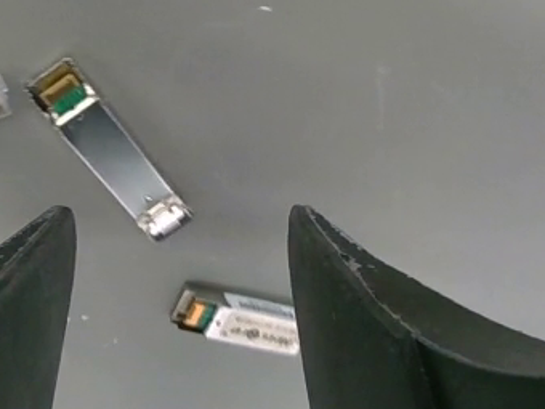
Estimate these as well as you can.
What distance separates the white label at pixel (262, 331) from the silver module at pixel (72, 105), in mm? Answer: 101 mm
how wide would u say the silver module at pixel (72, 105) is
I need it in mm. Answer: 14 mm
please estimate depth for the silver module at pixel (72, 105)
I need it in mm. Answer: 163 mm
